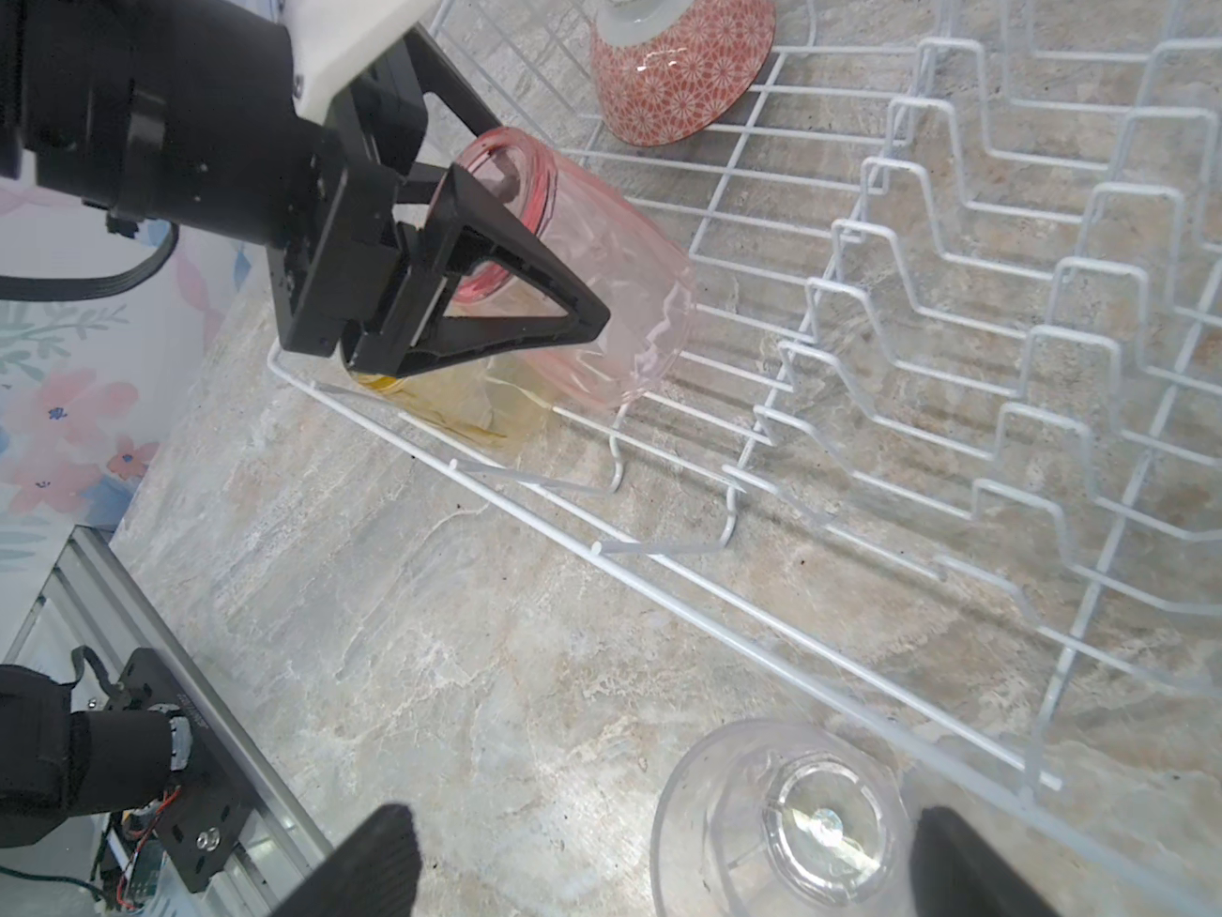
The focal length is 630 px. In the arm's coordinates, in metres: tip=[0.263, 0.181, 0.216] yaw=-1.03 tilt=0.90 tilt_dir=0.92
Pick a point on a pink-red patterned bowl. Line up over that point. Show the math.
Pink-red patterned bowl: pixel (670, 79)
Where the gripper would land: (859, 761)
Gap right in the image ~ -0.056 m
Gap up in the image ~ 0.325 m
Image right, in the arm's axes = (cos(yaw), sin(yaw)) = (cos(-1.03), sin(-1.03)) = (0.515, -0.857)
Image up, in the arm's axes = (-sin(yaw), cos(yaw)) = (0.857, 0.515)
Move = gap right * image right + gap up * image up = -0.056 * (0.515, -0.857) + 0.325 * (0.857, 0.515) = (0.250, 0.215) m
Goal = tip + move = (0.263, 0.181) + (0.250, 0.215) = (0.513, 0.396) m
Distance to move = sqrt(0.250**2 + 0.215**2) = 0.330 m
Lined up already (within 0.02 m)? 0.330 >= 0.02, so no
